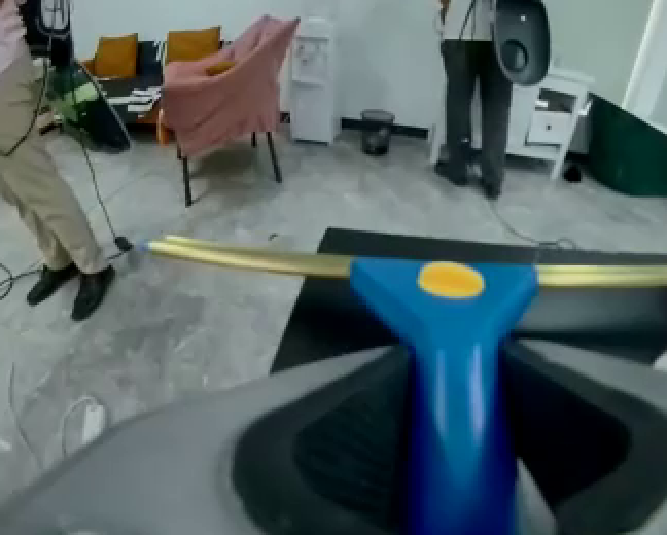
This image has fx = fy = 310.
distance from camera to the spot at pixel column 602, row 93 (m)? Just the number.

1.63

Looking at this photo, what's the depth of the spot at pixel column 418, row 89 (m)? Just the number.

1.99

Compute the depth of the spot at pixel column 194, row 114 in camera coordinates. (in m) Just the number.

1.35

If you stretched a string from the spot at pixel column 194, row 114 straight to the spot at pixel column 602, row 93, how long would it be (m)? Just the number.

2.94

hey which is further back, the spot at pixel column 474, row 221 or the spot at pixel column 398, row 188

spot at pixel column 398, row 188

How far from the spot at pixel column 418, row 89 is the spot at pixel column 474, row 221 (m)? Just the number.

1.23

If I'm looking through this camera, how far away is the spot at pixel column 606, row 208 (m)? Just the number.

1.45

